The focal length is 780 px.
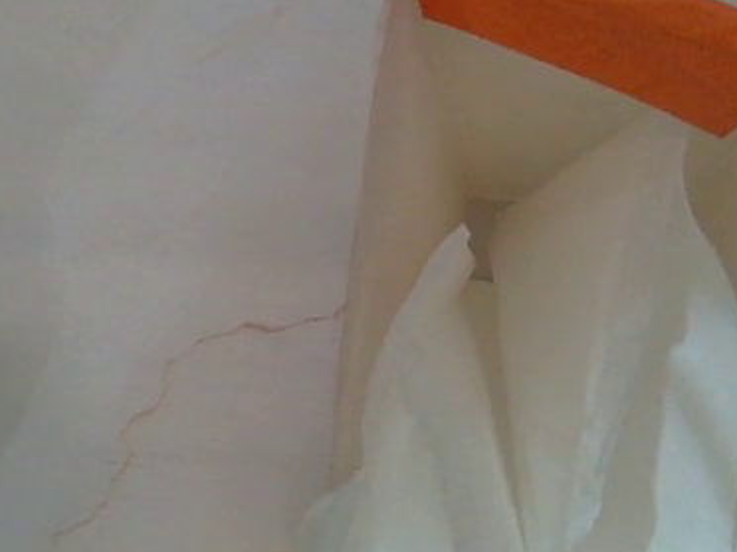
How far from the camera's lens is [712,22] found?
8.9cm

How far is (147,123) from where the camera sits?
228mm

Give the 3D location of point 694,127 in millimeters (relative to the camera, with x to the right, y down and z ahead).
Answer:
(44, -20, 105)

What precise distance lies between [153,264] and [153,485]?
0.062 metres

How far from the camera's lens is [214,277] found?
22.1 centimetres

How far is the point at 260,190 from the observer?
224mm

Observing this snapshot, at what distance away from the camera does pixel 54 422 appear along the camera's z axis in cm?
21.6

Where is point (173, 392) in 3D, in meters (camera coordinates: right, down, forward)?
(-0.055, 0.033, 0.216)

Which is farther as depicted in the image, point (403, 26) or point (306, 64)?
point (306, 64)

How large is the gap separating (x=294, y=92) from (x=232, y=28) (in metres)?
0.027

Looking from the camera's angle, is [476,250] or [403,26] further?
[476,250]

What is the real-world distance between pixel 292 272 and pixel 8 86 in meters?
0.101

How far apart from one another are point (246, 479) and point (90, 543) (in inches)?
1.85

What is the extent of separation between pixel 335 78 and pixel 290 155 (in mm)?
26

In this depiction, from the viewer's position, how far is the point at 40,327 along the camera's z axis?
220 mm

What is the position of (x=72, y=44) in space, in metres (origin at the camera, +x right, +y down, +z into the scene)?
(-0.088, -0.068, 0.232)

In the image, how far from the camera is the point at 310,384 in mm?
216

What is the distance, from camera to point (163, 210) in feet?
0.734

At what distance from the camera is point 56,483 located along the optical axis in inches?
8.39

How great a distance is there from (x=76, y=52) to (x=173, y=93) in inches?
1.27

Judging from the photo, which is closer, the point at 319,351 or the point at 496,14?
the point at 496,14
